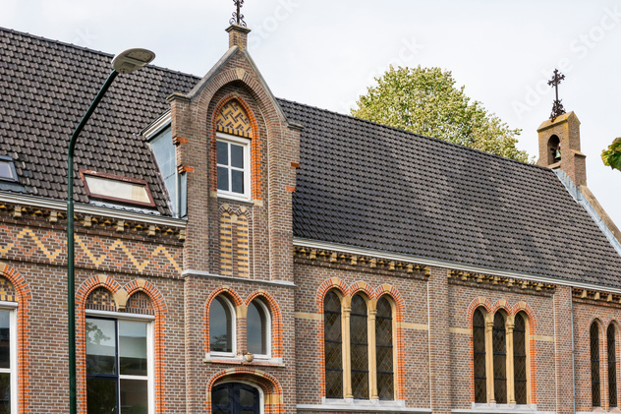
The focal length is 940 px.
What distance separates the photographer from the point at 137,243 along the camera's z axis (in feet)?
65.6

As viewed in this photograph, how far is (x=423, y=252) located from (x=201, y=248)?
23.5 feet

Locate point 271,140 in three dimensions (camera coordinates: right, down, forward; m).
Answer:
(-0.92, -1.57, 22.27)

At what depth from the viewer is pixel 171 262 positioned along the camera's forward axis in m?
20.4

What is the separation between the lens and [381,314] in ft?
79.8

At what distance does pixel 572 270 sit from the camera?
29231mm

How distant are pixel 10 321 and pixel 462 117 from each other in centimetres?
3316

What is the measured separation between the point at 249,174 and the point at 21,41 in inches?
245

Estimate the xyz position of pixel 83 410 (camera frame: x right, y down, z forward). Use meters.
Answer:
(-4.57, 4.09, 18.70)

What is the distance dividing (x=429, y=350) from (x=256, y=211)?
644 cm

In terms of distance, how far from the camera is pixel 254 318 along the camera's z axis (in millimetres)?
21609

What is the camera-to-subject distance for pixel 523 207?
100 feet

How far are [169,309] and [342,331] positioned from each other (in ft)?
16.9

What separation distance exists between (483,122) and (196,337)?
103ft

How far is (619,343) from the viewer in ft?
98.7

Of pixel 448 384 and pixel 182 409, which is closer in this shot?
pixel 182 409

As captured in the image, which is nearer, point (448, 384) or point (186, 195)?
point (186, 195)

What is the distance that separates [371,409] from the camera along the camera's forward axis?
911 inches

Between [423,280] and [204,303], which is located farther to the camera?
[423,280]

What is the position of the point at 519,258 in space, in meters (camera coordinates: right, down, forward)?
(6.17, 1.51, 27.85)

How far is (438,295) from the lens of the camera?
82.5 feet
